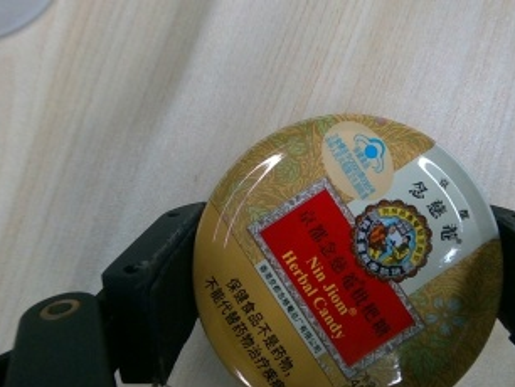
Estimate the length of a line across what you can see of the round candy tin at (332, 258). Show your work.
Physical span: about 6.3 cm
Edges: (196, 258), (500, 258)
Span in the image = 500 - 196 = 304 px
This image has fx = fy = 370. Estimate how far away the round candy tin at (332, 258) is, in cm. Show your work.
Distance = focal length * physical span / span in the image = 370 * 6.3 / 304 = 7.7 cm
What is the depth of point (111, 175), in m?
0.106
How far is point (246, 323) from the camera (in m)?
0.072
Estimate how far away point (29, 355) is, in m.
0.052
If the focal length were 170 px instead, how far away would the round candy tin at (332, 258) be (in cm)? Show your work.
Distance = focal length * physical span / span in the image = 170 * 6.3 / 304 = 3.5 cm
